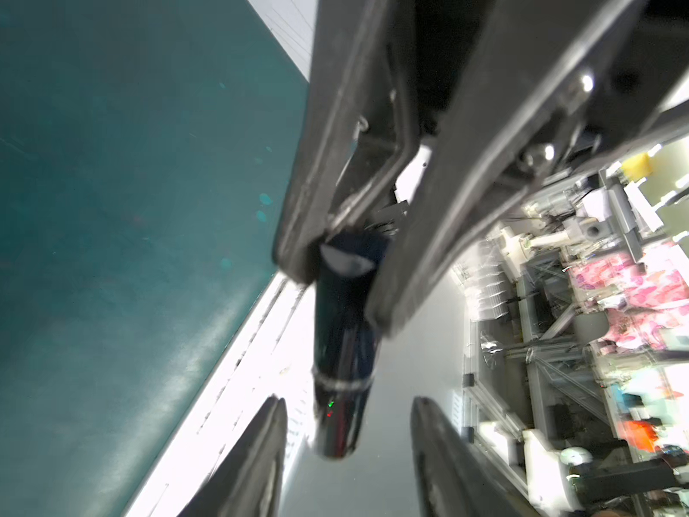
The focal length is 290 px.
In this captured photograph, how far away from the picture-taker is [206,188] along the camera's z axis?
35.3 cm

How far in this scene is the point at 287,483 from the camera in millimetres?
319

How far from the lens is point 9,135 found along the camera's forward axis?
0.790 feet

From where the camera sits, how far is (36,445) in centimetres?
20.7

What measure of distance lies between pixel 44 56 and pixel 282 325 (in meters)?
0.344

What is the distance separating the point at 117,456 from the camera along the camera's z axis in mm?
233

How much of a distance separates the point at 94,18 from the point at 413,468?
0.694 metres

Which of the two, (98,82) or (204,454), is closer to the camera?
(204,454)

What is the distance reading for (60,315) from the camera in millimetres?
233

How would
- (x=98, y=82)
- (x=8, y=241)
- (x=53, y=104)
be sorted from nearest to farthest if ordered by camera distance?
(x=8, y=241)
(x=53, y=104)
(x=98, y=82)

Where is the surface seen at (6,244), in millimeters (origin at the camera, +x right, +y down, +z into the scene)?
(-255, -10, 223)

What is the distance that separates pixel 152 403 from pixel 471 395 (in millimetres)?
642

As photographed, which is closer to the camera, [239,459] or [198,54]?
[239,459]

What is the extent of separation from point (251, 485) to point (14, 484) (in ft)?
0.817

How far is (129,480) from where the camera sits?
0.235 metres

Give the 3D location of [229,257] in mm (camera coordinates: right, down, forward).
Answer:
(-137, -2, 349)

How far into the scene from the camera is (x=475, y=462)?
0.067 metres
